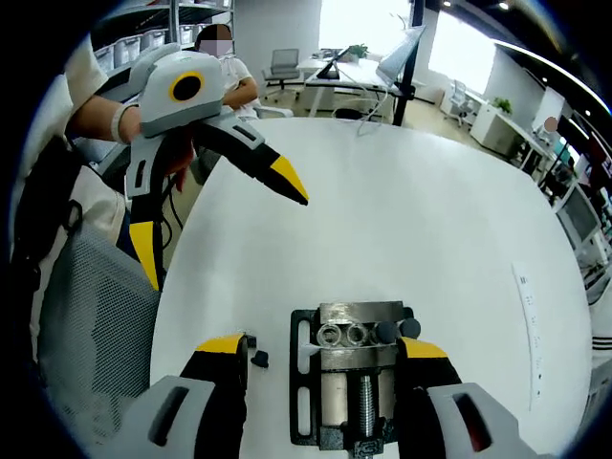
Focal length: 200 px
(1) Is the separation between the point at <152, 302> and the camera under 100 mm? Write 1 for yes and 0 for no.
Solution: 0
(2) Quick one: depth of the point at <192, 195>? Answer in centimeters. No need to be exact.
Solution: About 135 cm from the camera.
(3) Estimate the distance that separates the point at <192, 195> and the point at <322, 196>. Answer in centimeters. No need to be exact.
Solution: 146 cm or so.
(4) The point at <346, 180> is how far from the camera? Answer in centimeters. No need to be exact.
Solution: That's 33 cm.
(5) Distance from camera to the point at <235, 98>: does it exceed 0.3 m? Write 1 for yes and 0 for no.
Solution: 1
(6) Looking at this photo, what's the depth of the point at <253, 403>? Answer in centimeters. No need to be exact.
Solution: Estimated at 15 cm.
